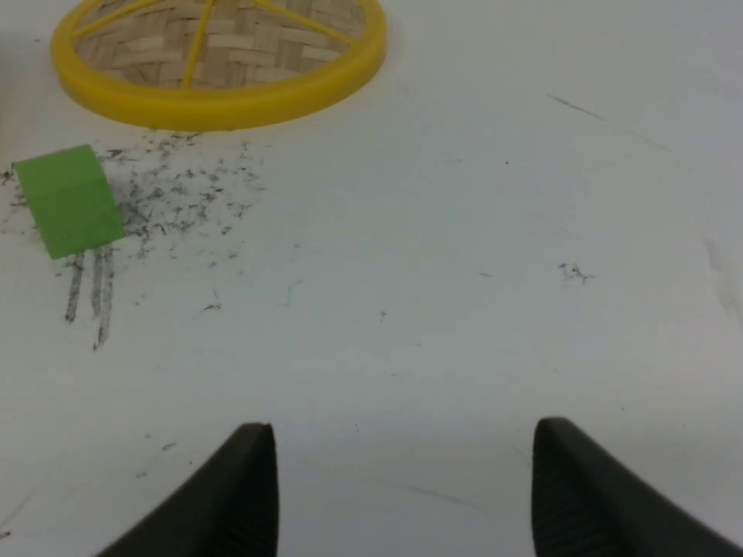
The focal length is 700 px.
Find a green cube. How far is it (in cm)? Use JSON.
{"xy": [69, 200], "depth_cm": 31.5}
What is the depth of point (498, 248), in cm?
33.0
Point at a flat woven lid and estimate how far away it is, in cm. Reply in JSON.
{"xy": [220, 55], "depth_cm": 42.2}
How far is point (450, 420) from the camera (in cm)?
25.8
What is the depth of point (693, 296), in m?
0.305
